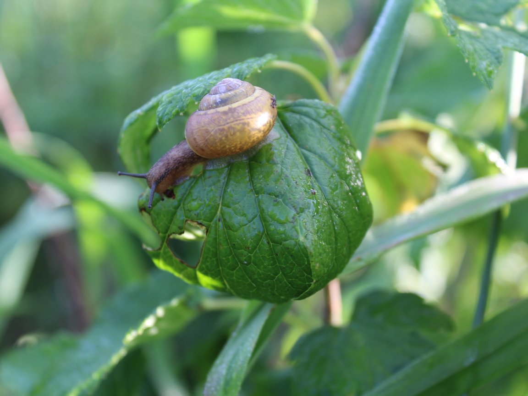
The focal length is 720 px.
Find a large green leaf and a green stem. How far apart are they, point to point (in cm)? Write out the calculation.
Large green leaf: at (272, 211), depth ~ 11.8 cm
Green stem: at (327, 55), depth ~ 17.2 cm
Gap across the image ~ 3.9 cm
Depth gap = 17.2 - 11.8 = 5.4 cm
Total distance = sqrt(gap across the image**2 + depth gap**2) = sqrt(3.9**2 + 5.4**2) = 6.7 cm
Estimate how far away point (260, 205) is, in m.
0.12
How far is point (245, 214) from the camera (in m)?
0.12
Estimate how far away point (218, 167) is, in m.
0.13
